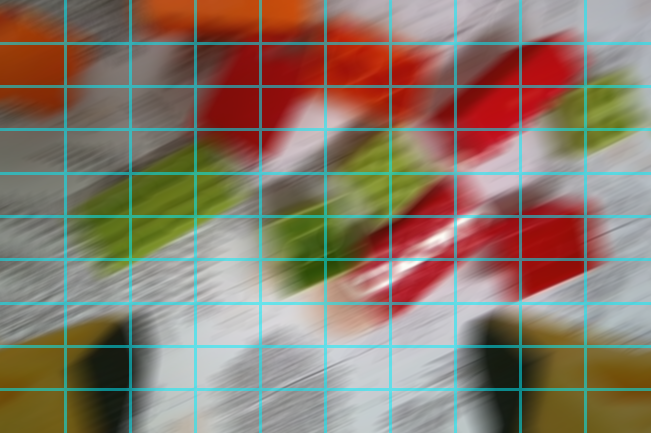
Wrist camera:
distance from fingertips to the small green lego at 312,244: 0.105 metres
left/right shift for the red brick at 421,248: right: 0.052 metres
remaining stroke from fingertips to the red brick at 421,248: 0.101 metres
